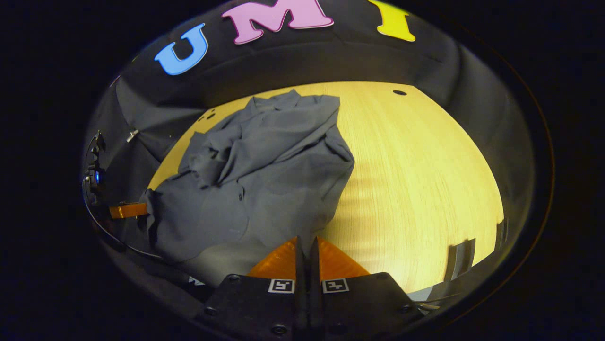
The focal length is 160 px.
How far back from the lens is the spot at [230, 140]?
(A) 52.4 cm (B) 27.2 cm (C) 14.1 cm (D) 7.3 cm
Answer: (B)
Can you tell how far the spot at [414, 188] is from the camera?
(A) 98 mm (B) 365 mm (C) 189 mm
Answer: (C)
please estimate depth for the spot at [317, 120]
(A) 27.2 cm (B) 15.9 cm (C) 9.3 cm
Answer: (A)
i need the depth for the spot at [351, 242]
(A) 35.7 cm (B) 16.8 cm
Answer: (B)
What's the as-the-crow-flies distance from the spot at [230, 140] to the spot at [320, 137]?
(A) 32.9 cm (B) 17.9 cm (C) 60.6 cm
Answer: (B)
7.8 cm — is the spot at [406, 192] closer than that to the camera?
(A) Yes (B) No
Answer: (B)
